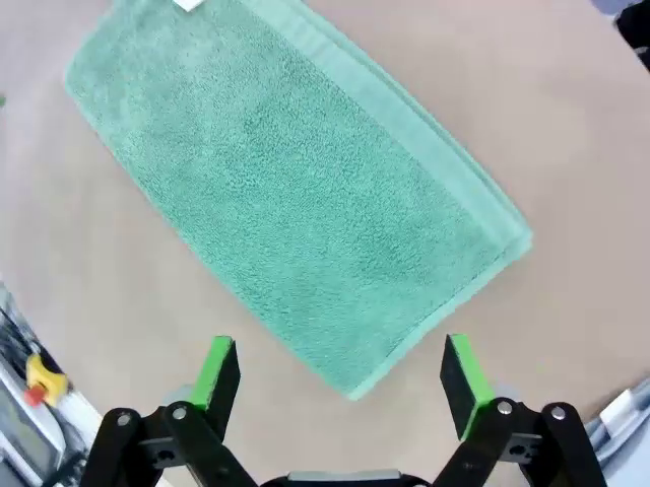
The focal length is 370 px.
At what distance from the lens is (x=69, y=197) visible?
0.279 metres

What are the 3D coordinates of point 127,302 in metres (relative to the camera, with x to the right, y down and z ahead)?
(-0.173, 0.046, 0.286)

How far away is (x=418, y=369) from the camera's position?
24.2cm

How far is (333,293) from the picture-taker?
0.242 metres

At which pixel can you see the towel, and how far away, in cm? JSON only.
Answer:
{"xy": [296, 188], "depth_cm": 23.2}

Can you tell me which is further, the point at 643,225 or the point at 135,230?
the point at 135,230

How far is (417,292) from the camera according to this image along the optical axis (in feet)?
0.754

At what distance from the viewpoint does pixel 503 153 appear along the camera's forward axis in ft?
0.659

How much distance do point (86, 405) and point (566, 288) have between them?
2.460ft

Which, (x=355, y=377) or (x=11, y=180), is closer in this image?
(x=355, y=377)

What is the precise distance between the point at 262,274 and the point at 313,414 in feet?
0.389

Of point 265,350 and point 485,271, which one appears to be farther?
point 265,350

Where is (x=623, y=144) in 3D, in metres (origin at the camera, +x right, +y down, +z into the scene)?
(0.197, -0.070, 0.179)

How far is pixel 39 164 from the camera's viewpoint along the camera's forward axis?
28.2 centimetres

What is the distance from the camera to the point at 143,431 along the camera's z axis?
0.085 meters

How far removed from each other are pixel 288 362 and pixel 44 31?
1.354ft

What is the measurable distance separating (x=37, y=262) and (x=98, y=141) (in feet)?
0.546

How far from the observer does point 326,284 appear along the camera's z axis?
24.2 centimetres
